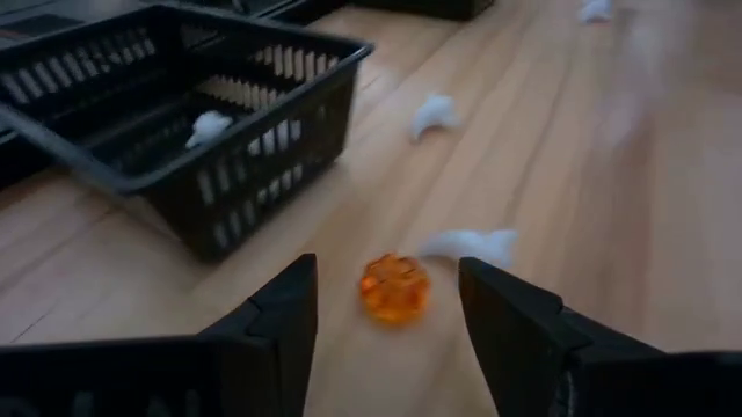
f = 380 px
viewer distance to the black bin at pixel (111, 82) = 20.8 cm.
width of the small orange trinket = 2.3 cm.
direct distance the small orange trinket at pixel (395, 282)–the black bin at pixel (111, 82) = 20.0 cm.
